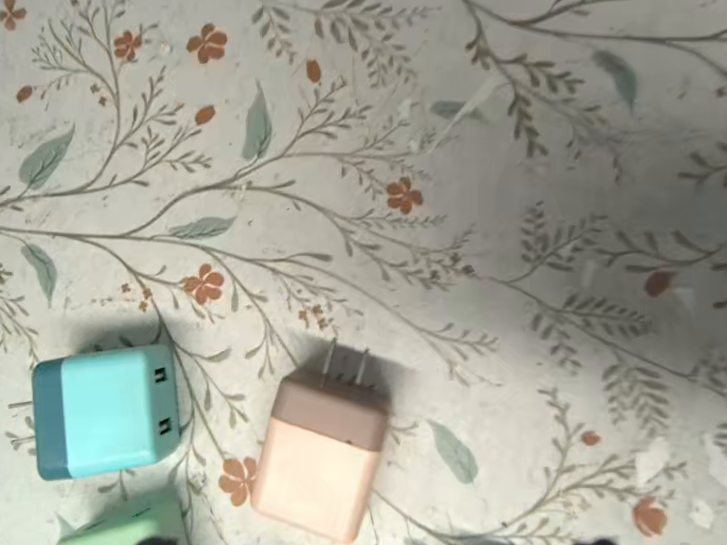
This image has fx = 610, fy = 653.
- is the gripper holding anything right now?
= no, it doesn't look like anything is being held.
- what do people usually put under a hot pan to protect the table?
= a trivet or pot holder
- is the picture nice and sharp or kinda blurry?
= it's a bit soft and blurry, with uneven lighting and some shadowy patches.
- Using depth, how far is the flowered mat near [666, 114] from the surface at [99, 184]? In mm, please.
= 236
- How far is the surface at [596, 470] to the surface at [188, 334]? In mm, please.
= 168
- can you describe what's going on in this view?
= a few pastel plug-in chargers are sitting on a pale surface printed with vines, leaves and orange-red flowers. one is turquoise, one is peach with a brownish end and metal prongs, and a light green one is cut off at the bottom edge. the right side of the surface is mostly clear.
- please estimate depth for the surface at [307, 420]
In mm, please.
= 219
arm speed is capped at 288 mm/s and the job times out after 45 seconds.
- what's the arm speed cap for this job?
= 288 mm/s
